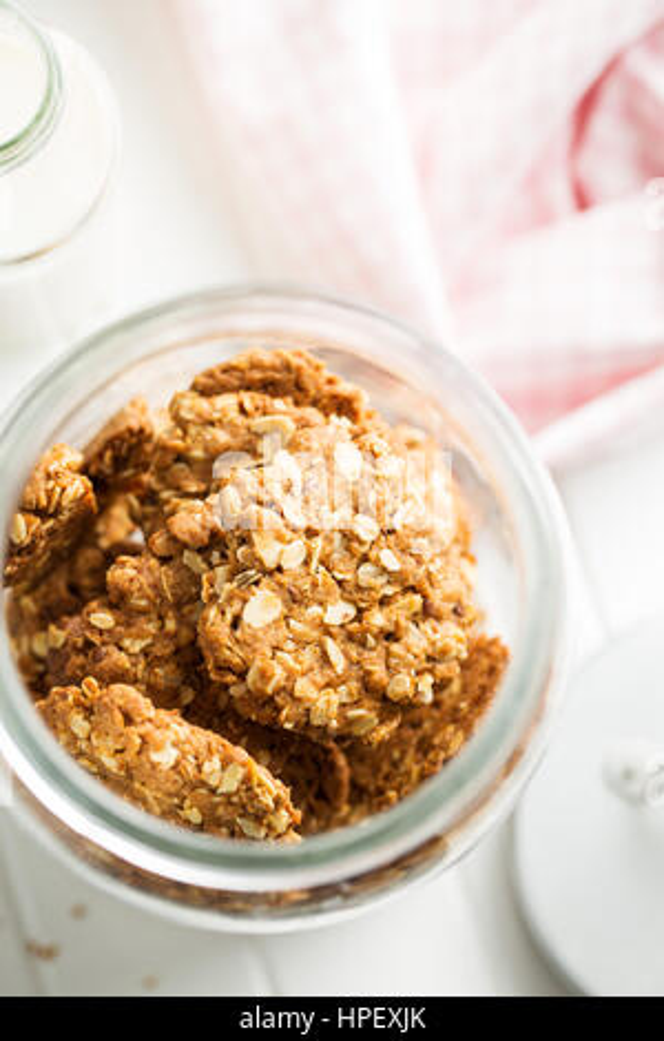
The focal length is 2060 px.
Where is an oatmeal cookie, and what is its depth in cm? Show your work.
Pixel: (169, 763)
Endpoints: (43, 701), (295, 831)
Span in the image = sqrt((295 - 43)**2 + (831 - 701)**2) = 284 px
Real span ~ 5.8 cm
Distance = focal length * real span / span in the image = 2060 * 5.8 / 284 = 42.1 cm
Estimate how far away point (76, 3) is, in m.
0.54
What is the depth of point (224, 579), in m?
0.42
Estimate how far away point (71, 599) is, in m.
0.46
